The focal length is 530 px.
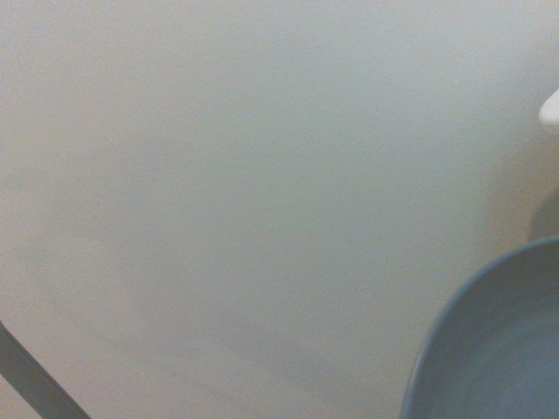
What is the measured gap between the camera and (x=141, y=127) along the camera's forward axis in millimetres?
585

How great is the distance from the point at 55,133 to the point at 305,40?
0.977 feet

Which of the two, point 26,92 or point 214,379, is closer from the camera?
point 26,92

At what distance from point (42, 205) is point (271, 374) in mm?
338

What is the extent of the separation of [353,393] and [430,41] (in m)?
0.465

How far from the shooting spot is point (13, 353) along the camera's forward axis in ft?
1.609

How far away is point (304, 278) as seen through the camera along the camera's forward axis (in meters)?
0.665

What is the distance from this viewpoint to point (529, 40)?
700 millimetres

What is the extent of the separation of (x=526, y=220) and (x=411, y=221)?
177 mm

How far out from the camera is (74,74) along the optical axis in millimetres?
559

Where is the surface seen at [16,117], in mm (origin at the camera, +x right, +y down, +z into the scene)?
(-270, -102, 552)

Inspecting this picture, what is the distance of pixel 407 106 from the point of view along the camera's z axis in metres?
0.668

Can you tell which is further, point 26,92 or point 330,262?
point 330,262

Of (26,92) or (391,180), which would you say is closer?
(26,92)

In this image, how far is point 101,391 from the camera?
617 mm

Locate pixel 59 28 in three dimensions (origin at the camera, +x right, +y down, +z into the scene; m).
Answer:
(-0.224, -0.194, 0.550)

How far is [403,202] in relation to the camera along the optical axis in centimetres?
68.7
